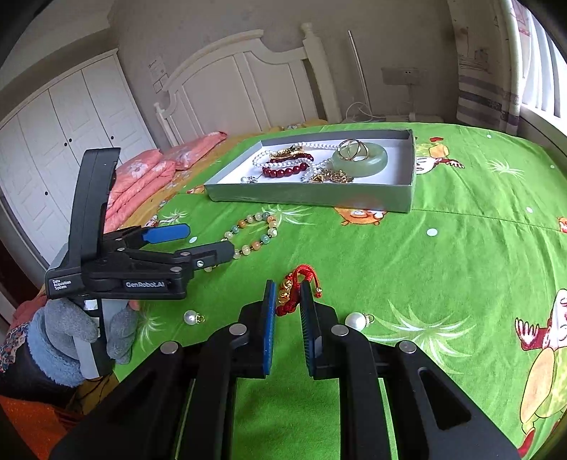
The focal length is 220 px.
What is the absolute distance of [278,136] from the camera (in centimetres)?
51.6

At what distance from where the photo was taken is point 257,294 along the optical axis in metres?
0.18

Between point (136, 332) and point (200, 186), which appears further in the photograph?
point (200, 186)

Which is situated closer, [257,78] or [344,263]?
[344,263]

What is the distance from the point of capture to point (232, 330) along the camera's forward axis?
0.07 m

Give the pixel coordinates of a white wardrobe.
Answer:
(51, 141)

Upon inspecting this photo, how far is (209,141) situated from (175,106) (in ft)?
1.85

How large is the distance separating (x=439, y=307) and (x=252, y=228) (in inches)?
8.05

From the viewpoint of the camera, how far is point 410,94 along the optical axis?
77.6cm

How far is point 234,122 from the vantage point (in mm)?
1346

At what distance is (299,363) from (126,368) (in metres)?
0.18

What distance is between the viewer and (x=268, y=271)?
0.20 metres

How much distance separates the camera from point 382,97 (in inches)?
33.97

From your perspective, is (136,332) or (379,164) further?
(379,164)

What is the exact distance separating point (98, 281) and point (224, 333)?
106mm

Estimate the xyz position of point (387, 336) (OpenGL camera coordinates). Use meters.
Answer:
(0.067, -0.068, -0.118)

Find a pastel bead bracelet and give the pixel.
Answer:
[253,232]

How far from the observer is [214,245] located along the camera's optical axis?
175 mm

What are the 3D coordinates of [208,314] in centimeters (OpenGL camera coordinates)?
(-6.6, -7.5, -17.8)

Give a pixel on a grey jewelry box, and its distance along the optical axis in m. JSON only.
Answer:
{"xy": [312, 194], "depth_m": 0.233}
